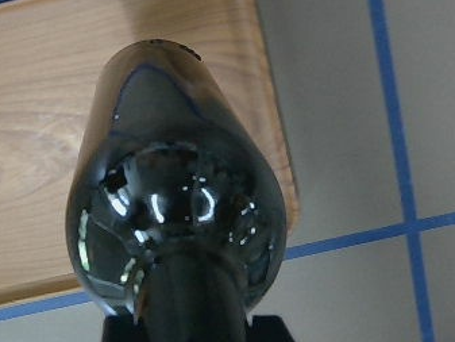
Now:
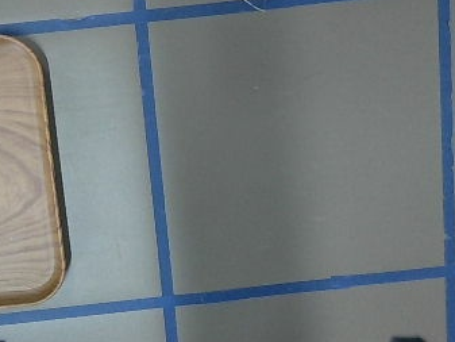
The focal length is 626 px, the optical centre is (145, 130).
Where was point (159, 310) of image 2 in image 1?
[403, 236]
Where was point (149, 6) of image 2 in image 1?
out of view
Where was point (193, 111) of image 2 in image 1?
[431, 8]
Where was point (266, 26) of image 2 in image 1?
out of view
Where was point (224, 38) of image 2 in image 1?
out of view
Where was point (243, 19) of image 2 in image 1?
out of view
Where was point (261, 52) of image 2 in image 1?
out of view
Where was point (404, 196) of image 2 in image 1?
out of view
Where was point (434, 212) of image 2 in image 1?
out of view
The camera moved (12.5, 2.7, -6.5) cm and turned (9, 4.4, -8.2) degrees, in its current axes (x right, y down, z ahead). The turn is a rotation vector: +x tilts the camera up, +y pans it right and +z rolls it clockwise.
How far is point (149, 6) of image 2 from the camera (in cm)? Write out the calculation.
Same point in image 1: out of view, so can't triangulate
Estimated depth: about 49.5 cm
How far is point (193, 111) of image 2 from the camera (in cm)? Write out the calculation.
Same point in image 1: (431, 8)
Lens distortion: small
Without the rotation = (431, 8) rotated by (-9, -4.4, 8.2) degrees = (378, 146)
Shift in x = 378 - 193 = 185 px
Pixels from centre = 378 - 145 = 233 px
Depth = (focal length * move right - pixels from centre * move ahead) / shift = (626 * 12.5 - 233 * (-6.5)) / 185 = (7825 - (-1514.5)) / 185 = 9339.5 / 185 = 50.5 cm
